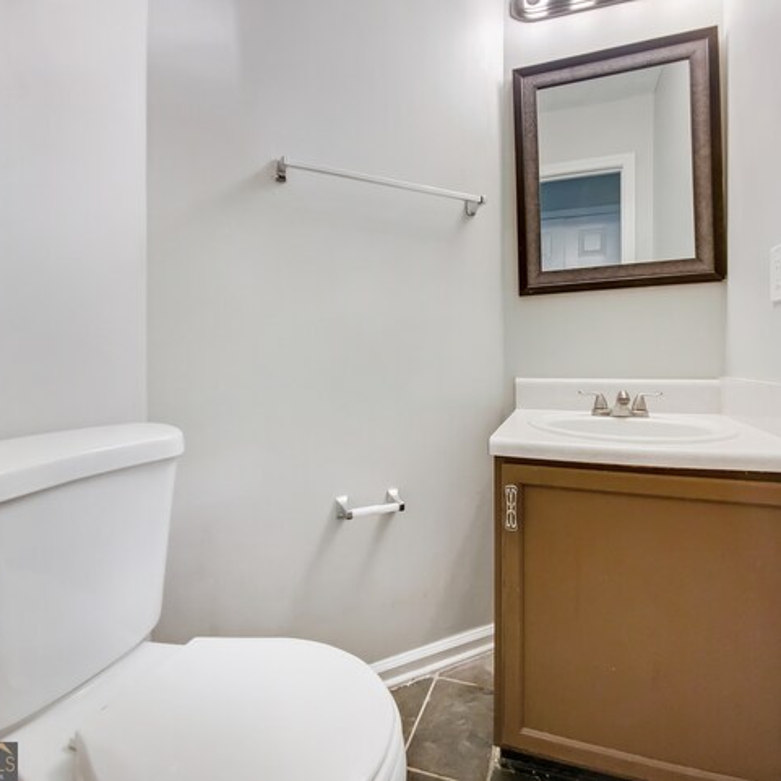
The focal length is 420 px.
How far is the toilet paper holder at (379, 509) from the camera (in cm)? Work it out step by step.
Edge pixels: (335, 509), (403, 499)
Actual span ≈ 18.5 cm
Span in the image = √((403 - 335)² + (509 - 499)²) = 69 px
Depth = focal length · actual span / span in the image = 420 · 18.5 / 69 = 112.6 cm
